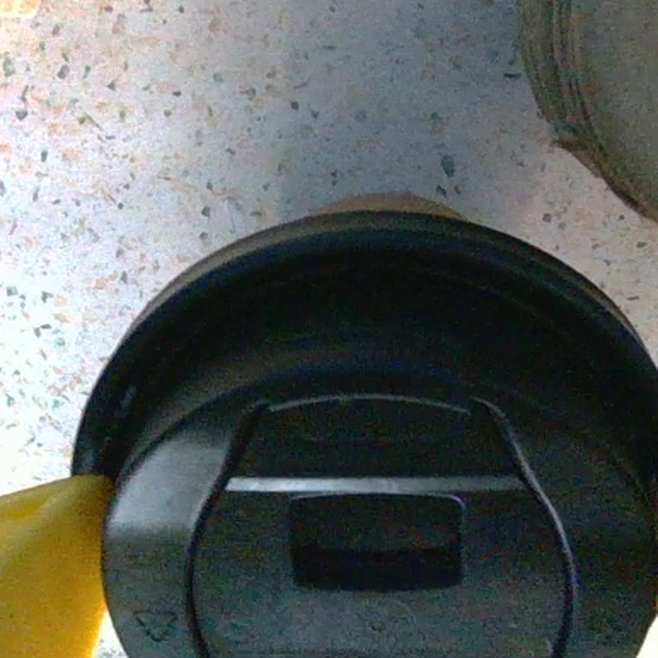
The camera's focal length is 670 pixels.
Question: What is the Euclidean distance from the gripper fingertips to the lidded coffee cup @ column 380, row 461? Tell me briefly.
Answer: roughly 20 millimetres

